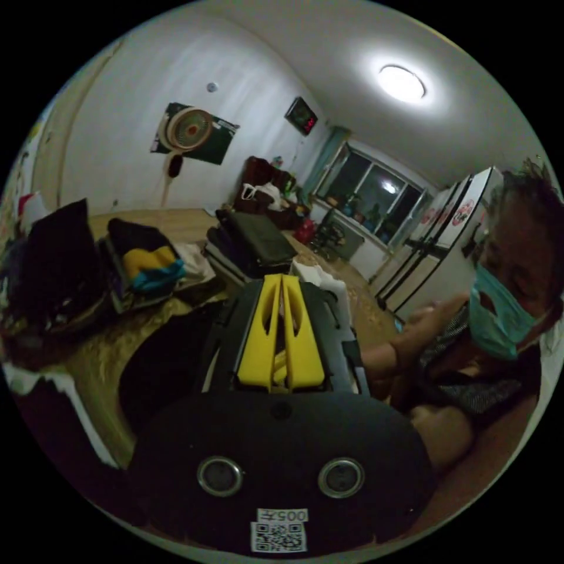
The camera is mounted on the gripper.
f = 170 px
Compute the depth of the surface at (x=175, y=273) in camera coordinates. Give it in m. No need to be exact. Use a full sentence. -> The camera depth at the surface at (x=175, y=273) is 0.52 m.
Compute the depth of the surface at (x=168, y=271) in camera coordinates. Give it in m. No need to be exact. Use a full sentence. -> The camera depth at the surface at (x=168, y=271) is 0.48 m.
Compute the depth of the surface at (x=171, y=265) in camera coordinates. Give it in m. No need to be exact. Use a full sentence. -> The camera depth at the surface at (x=171, y=265) is 0.50 m.
